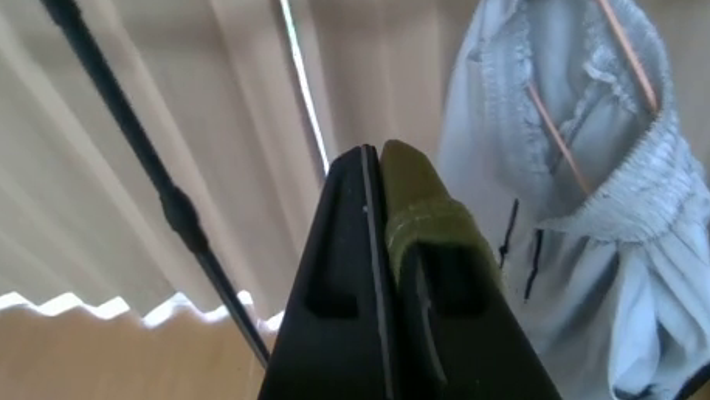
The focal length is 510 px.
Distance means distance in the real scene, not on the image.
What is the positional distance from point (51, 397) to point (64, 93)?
91.8 cm

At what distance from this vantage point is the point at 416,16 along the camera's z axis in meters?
0.590

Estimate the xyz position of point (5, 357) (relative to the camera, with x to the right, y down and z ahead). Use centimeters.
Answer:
(-94.8, 42.7, 133.6)

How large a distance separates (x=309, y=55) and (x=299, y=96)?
0.068 metres

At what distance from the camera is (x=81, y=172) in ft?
2.830

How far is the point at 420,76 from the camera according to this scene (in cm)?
66.3

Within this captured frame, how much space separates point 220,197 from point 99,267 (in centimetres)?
47.0

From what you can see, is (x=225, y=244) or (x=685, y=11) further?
(x=225, y=244)

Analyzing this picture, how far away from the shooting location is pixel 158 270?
1.143m

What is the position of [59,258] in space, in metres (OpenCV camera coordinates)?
(-0.665, 0.130, 1.110)

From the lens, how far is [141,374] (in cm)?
125.5

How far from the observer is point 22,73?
685 millimetres

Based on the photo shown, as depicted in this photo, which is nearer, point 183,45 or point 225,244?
point 183,45

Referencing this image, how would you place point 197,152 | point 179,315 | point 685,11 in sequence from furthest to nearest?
point 179,315
point 197,152
point 685,11

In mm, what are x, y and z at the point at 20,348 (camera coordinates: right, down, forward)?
(-911, 404, 1345)

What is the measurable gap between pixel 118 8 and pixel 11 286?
98.1cm

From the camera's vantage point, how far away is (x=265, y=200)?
2.869ft

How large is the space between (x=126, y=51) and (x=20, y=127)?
11.43 inches

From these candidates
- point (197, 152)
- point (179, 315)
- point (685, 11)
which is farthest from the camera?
point (179, 315)

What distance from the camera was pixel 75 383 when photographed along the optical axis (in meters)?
1.265

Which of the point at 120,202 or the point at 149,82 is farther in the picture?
the point at 120,202

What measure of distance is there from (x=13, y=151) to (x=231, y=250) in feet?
1.380

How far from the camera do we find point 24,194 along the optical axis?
926mm
